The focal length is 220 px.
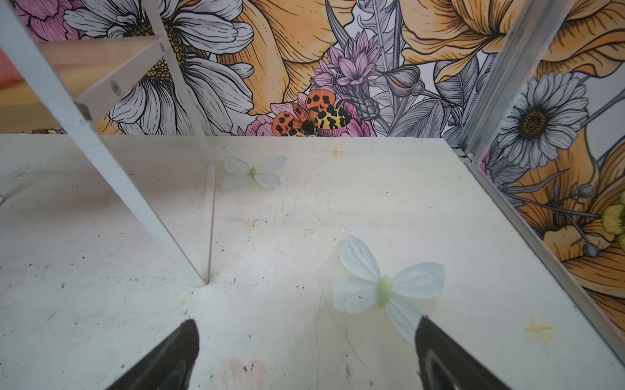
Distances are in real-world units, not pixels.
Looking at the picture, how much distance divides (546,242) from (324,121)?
1.238 feet

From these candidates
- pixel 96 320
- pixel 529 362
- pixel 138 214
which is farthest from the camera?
pixel 96 320

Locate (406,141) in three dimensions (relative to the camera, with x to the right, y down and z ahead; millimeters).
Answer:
(182, -109, 400)

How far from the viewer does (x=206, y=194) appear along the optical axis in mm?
307

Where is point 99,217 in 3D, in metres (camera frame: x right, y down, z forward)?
(-0.266, 0.014, 0.280)

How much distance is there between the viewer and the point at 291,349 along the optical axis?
0.175m

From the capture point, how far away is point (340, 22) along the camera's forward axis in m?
0.329

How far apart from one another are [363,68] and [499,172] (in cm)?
28.6

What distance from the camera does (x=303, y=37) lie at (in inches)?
13.48

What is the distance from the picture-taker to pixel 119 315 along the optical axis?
19.6 centimetres

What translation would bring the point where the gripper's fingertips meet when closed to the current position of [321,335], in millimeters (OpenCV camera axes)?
(14, 50, 88)

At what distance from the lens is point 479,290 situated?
207 mm

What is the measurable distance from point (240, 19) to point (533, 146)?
0.467 meters

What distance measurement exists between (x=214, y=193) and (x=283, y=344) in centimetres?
21.0

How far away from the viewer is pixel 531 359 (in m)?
0.168

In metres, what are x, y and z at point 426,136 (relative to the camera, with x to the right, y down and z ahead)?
(0.238, -0.129, 0.436)

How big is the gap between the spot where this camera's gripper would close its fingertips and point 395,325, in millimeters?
128

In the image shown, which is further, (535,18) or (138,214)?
(535,18)

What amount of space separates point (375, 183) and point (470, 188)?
0.132 metres

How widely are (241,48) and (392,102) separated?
0.272 metres

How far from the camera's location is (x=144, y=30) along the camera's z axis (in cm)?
34.9

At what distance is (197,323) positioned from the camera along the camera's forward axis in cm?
19.0

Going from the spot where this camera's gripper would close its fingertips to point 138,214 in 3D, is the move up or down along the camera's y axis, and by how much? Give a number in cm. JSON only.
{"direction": "up", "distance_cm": 4.5}

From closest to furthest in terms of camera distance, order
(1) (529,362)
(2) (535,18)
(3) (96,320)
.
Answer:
(1) (529,362), (3) (96,320), (2) (535,18)

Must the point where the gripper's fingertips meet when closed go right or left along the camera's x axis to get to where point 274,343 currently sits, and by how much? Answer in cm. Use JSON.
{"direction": "left", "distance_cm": 2.5}

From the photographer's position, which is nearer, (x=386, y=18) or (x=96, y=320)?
(x=96, y=320)

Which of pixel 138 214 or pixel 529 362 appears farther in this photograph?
pixel 529 362
